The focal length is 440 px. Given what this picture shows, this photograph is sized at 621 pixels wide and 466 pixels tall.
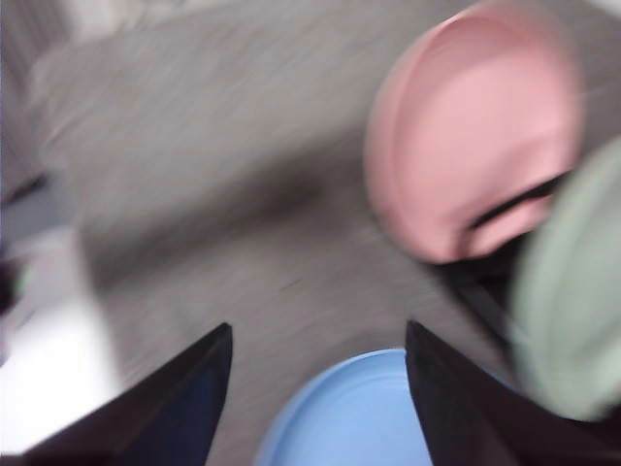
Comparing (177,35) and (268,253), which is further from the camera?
(177,35)

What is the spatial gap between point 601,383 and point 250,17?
56.4cm

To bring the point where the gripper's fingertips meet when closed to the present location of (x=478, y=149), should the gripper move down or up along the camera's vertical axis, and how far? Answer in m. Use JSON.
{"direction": "up", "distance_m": 0.097}

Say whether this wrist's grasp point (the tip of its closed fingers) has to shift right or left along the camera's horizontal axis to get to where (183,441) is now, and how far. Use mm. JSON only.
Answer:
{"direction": "left", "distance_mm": 28}

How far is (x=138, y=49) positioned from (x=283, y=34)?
0.184 m

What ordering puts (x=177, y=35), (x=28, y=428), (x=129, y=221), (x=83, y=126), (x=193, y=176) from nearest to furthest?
(x=28, y=428)
(x=129, y=221)
(x=193, y=176)
(x=83, y=126)
(x=177, y=35)

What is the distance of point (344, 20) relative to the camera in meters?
0.590

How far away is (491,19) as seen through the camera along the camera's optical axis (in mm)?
328

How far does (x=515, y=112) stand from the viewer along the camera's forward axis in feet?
1.188

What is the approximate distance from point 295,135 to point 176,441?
409 mm

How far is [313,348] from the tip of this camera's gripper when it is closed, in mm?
224

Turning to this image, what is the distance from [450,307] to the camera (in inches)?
14.08

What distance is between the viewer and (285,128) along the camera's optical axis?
1.558 feet

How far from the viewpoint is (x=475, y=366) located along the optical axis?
94 mm

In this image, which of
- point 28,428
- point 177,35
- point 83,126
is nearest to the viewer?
point 28,428

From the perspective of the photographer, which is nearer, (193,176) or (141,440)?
(141,440)

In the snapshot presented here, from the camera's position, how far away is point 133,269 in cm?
37.8

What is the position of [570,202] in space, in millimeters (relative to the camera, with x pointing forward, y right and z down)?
(265, 151, -18)

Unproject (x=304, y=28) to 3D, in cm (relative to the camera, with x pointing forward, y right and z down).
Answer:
(57.8, -1.9, -26.7)

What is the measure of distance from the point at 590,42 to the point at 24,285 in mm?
690

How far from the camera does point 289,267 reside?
37.8cm

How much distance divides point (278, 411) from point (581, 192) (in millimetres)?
245

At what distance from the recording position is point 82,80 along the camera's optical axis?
521 mm

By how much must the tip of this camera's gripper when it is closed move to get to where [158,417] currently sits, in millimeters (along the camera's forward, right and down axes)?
(-45, -29, 3)

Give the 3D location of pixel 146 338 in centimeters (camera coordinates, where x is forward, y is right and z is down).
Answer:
(34.5, -13.5, 8.4)

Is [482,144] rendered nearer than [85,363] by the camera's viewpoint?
No
